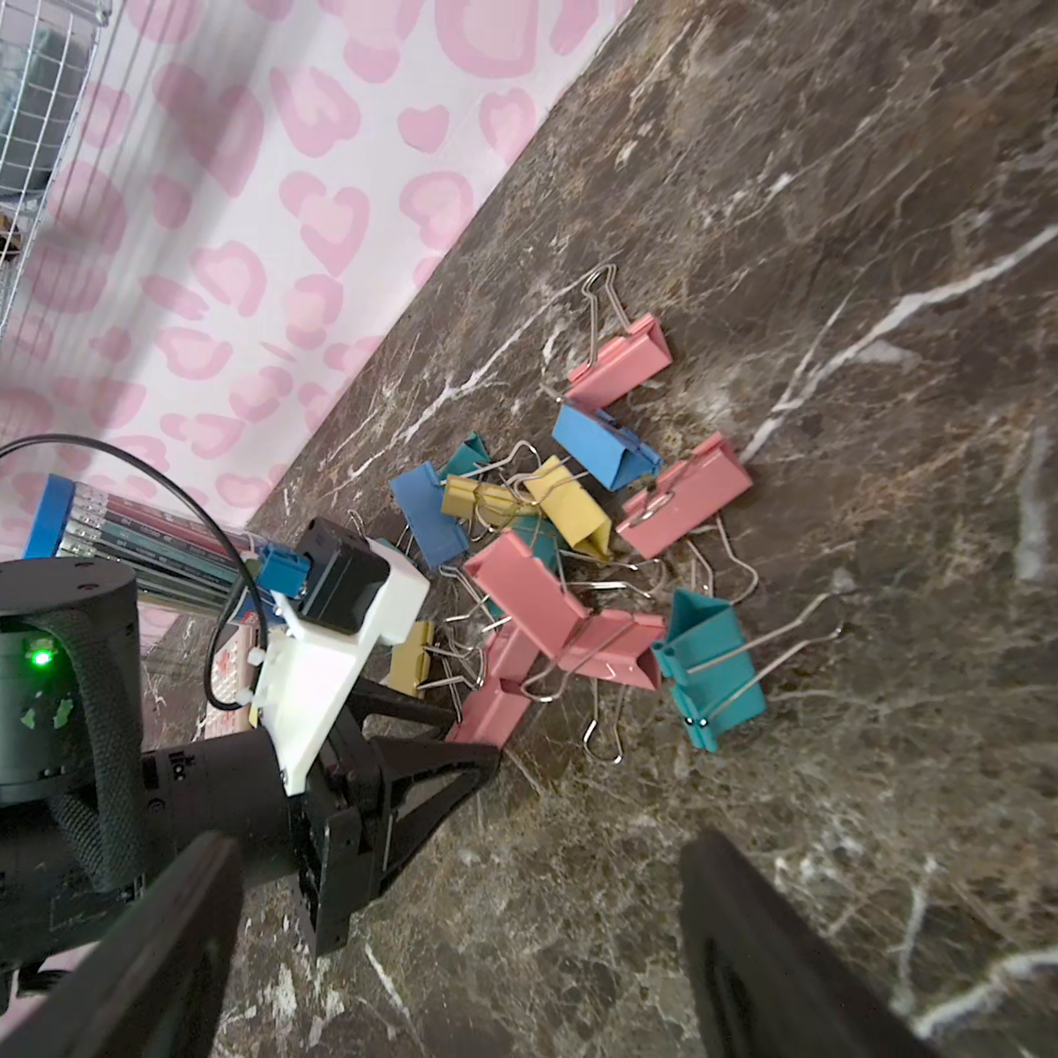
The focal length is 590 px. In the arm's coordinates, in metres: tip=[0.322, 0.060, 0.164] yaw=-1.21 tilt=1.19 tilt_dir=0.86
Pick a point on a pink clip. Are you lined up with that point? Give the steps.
Pink clip: at (705, 479)
Where the gripper would land, going straight down: (837, 873)
Offset right in the picture: about -0.004 m
Offset up in the picture: about 0.125 m
Picture right, in the arm's axes = (cos(yaw), sin(yaw)) = (cos(-1.21), sin(-1.21)) = (0.353, -0.936)
Picture up, in the arm's axes = (-sin(yaw), cos(yaw)) = (0.936, 0.353)
Move = offset right * picture right + offset up * picture up = -0.004 * (0.353, -0.936) + 0.125 * (0.936, 0.353) = (0.116, 0.048) m
Goal = tip + move = (0.322, 0.060) + (0.116, 0.048) = (0.438, 0.108) m
Distance to move = sqrt(0.116^2 + 0.048^2) = 0.126 m
Lined up (within 0.02 m)? 0.126 >= 0.02, so no
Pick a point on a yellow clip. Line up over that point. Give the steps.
Yellow clip: at (553, 487)
Where the gripper would land, going straight down: (837, 873)
Offset right in the picture: about -0.071 m
Offset up in the picture: about 0.150 m
Picture right, in the arm's axes = (cos(yaw), sin(yaw)) = (cos(-1.21), sin(-1.21)) = (0.353, -0.936)
Picture up, in the arm's axes = (-sin(yaw), cos(yaw)) = (0.936, 0.353)
Move = offset right * picture right + offset up * picture up = -0.071 * (0.353, -0.936) + 0.150 * (0.936, 0.353) = (0.115, 0.119) m
Goal = tip + move = (0.322, 0.060) + (0.115, 0.119) = (0.437, 0.179) m
Distance to move = sqrt(0.115^2 + 0.119^2) = 0.165 m
Lined up already (within 0.02 m)? 0.165 >= 0.02, so no
